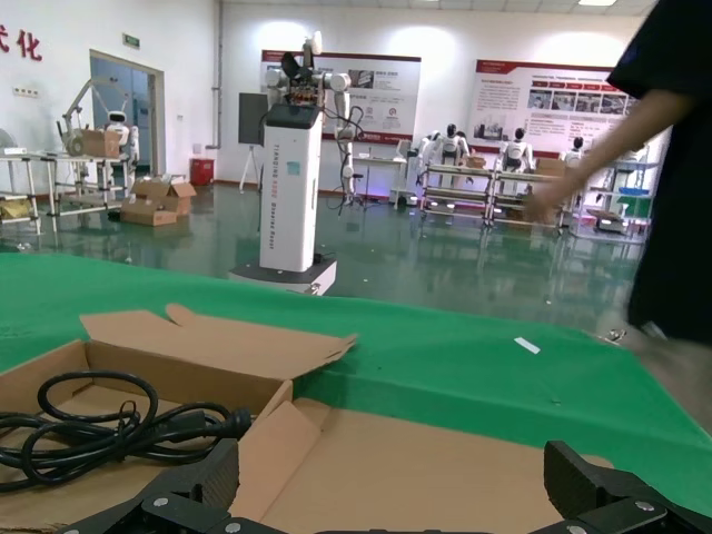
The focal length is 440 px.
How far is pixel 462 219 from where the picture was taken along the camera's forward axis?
6038mm

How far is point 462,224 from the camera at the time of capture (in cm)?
584.4

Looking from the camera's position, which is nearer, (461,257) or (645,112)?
(645,112)

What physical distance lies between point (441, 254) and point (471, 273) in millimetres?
546

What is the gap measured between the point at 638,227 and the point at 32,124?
7.27 metres

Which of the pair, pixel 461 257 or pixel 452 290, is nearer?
pixel 452 290

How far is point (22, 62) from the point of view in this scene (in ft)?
14.77

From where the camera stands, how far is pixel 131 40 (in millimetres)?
5496

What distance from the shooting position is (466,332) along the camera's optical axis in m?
0.70

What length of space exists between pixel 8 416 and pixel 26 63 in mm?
5713

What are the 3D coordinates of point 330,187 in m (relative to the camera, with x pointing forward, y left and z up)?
(6.311, 0.396, 1.187)

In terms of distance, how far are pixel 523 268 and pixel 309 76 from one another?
2.68 meters

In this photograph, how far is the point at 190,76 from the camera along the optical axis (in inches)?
252.99

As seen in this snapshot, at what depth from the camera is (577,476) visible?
0.13 m

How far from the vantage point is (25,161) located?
4236 millimetres

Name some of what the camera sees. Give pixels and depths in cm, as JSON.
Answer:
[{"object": "person", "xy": [679, 167], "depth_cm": 69.9}]

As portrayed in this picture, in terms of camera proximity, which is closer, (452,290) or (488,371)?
(488,371)

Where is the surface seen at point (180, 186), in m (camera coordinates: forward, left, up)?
(5.072, 2.074, 0.973)
